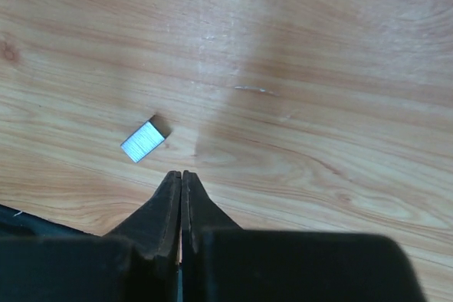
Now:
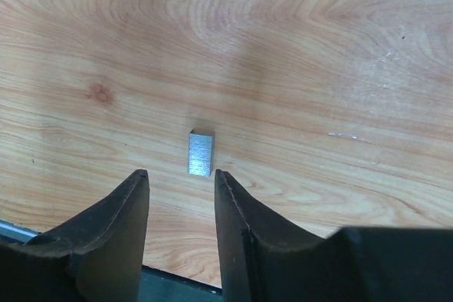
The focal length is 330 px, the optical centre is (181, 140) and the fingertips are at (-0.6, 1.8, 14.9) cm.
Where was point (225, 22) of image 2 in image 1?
out of view
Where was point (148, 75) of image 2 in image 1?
[47, 29]
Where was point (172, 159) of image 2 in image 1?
[85, 119]
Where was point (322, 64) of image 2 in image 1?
[218, 6]
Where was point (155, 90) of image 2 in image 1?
[57, 45]
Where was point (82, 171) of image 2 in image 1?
[5, 135]
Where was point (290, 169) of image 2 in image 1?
[201, 128]
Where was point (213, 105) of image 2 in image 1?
[114, 59]
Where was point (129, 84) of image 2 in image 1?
[32, 40]
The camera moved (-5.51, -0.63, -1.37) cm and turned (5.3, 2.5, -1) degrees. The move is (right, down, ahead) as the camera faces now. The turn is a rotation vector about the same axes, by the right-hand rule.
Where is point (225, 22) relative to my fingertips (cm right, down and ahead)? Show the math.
Match in image 1: out of view, so can't triangulate
Estimated depth ≈ 15.7 cm
Right of the camera = (x - centre x) · depth / focal length = (225 - 181) · 15.7 / 330 = 2.1 cm
Down from the camera = (y - centre y) · depth / focal length = (22 - 140) · 15.7 / 330 = -5.6 cm
Offset = (right, down, depth) - fingertips = (2.1, -5.6, 15.7) - (-0.6, 1.8, 14.9) = (2.7, -7.4, 0.8) cm
Between the fingers? no
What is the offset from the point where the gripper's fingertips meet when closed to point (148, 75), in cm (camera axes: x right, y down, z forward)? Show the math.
Match in image 1: (47, 29)
Lens distortion: small
Without the rotation = (47, 29) rotated by (-5.3, -2.5, 1) degrees = (35, 58)
Disparity in x = 35 - 148 = -113 px
Pixels from centre = 35 - 181 = -146 px
Depth = (focal length · move right - pixels from centre · move ahead) / disparity = (330 · (-5.51) - (-146) · (-1.37)) / (-113) = (-1818.3 - 200.02) / (-113) = -2018.32 / (-113) = 17.9 cm
Right of the camera = (x - centre x) · depth / focal length = (148 - 181) · 17.9 / 330 = -1.8 cm
Down from the camera = (y - centre y) · depth / focal length = (75 - 140) · 17.9 / 330 = -3.5 cm
Offset = (right, down, depth) - fingertips = (-1.8, -3.5, 17.9) - (-0.6, 1.8, 14.9) = (-1.2, -5.3, 3.0) cm
Between the fingers? no
